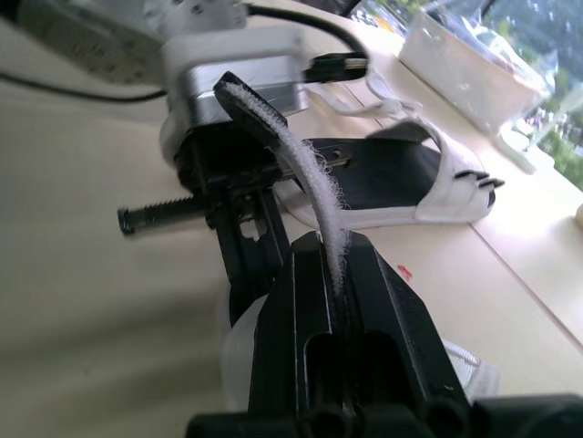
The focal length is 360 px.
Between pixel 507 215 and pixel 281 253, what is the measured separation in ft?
1.305

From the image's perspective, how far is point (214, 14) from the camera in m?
0.143

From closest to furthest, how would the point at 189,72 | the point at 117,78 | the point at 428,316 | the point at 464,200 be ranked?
1. the point at 428,316
2. the point at 189,72
3. the point at 117,78
4. the point at 464,200

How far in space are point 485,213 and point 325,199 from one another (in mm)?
356

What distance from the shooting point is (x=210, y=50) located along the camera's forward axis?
122 millimetres

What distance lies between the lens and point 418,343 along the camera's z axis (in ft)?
0.202

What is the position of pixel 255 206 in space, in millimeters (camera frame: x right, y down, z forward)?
(-16, -6, 157)

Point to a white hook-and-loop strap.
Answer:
(282, 137)

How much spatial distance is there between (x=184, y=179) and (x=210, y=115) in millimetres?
51

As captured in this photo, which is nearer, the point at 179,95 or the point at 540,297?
the point at 179,95

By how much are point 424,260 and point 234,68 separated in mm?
235

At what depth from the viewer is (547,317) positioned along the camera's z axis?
0.326 meters

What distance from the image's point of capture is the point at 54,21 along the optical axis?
14.9cm

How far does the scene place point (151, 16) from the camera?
0.464 ft

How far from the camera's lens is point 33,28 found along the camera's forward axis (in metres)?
0.154

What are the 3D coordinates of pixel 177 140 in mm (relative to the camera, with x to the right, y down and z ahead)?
(-47, -32, 144)

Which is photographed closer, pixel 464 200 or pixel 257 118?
pixel 257 118

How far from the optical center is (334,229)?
7.9 centimetres
